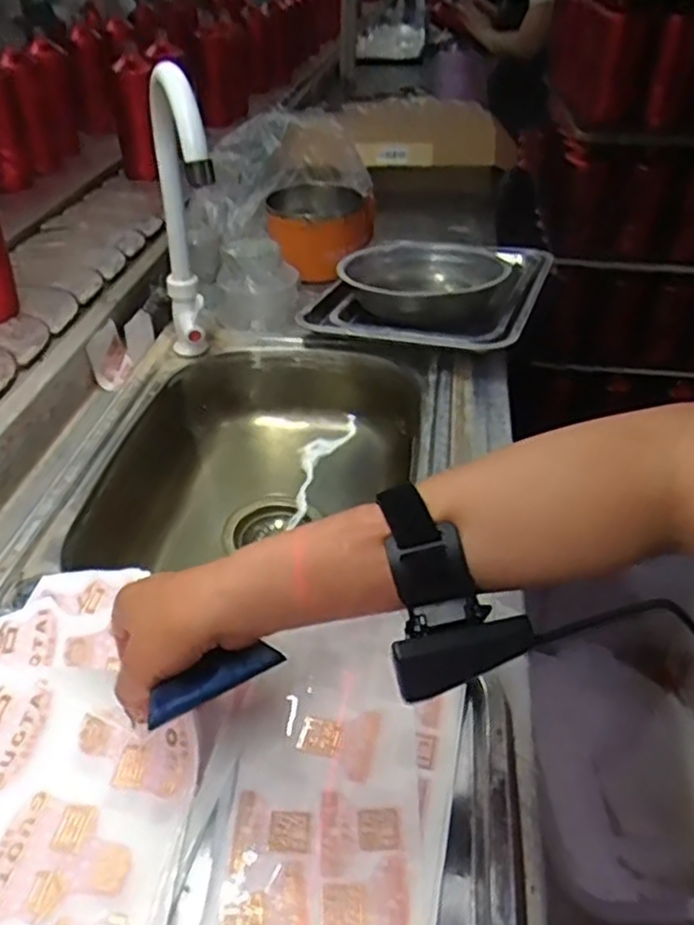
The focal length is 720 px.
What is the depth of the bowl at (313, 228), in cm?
98.3
